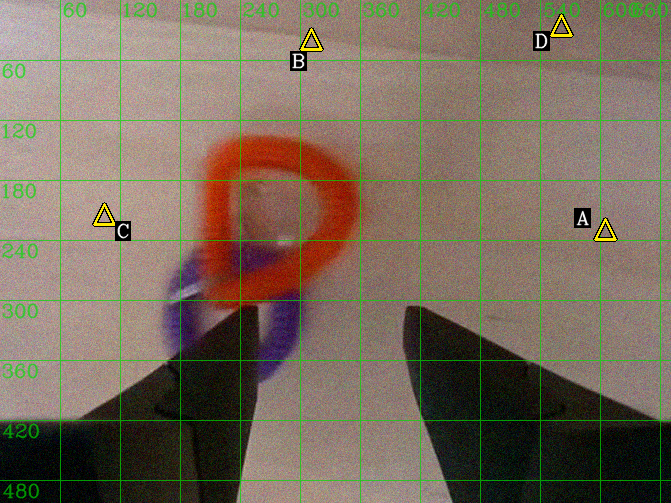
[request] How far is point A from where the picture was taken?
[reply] 13.3 cm
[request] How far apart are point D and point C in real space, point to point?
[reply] 15.3 cm
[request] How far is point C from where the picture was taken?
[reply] 15.7 cm
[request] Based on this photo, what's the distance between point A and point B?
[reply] 9.9 cm
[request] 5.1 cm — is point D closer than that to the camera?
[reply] No
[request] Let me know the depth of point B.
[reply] 13.3 cm
